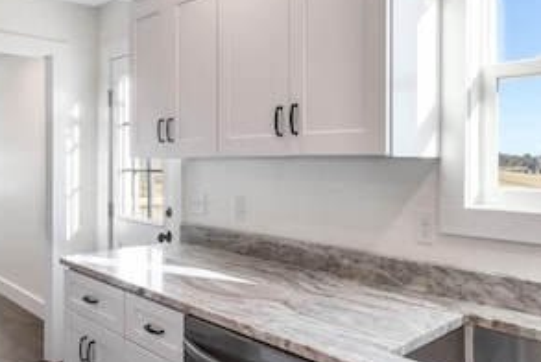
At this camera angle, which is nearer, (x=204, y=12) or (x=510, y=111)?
(x=510, y=111)

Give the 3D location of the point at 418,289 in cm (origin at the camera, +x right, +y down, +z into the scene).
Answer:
(53, 38, 179)

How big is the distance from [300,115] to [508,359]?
0.99 meters

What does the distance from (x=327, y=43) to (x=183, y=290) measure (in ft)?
3.18

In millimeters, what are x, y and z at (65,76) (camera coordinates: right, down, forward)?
(-1387, -728, 3725)

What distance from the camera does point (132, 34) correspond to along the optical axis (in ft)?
8.71

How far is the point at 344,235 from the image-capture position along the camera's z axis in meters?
2.09

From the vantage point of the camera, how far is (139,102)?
8.71 feet

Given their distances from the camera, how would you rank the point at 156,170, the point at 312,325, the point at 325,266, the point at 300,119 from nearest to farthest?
the point at 312,325
the point at 300,119
the point at 325,266
the point at 156,170

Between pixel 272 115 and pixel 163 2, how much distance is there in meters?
0.94

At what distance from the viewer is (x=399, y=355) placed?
4.11ft

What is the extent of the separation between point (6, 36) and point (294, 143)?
2.52 meters

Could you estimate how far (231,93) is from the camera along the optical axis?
81.2 inches

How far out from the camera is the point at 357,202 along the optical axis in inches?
79.9

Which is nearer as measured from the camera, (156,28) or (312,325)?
(312,325)

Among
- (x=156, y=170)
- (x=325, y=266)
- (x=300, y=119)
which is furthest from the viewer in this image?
(x=156, y=170)

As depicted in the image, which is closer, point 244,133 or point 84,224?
point 244,133

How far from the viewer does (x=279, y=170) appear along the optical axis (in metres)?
2.39

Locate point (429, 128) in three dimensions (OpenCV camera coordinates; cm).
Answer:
(53, -18, 166)

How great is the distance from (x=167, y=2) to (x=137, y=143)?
0.71 metres

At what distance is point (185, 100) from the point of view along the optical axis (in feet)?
7.64

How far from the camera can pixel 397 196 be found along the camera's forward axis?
188 centimetres

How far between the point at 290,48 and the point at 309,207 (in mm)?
738
